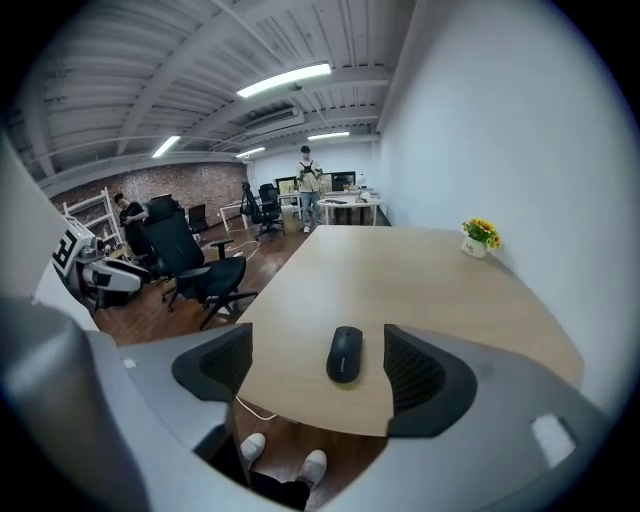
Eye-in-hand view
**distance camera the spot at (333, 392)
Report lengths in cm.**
The camera is 20.6 cm from the spot at (333, 392).

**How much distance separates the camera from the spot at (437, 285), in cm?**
That's 40.8 cm.

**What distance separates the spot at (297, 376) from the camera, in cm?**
23.6 cm from the camera.

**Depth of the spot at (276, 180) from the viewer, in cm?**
Around 596.7 cm.

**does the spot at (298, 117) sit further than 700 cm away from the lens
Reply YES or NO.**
NO.

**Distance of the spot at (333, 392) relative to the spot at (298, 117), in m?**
They're about 4.683 m apart.

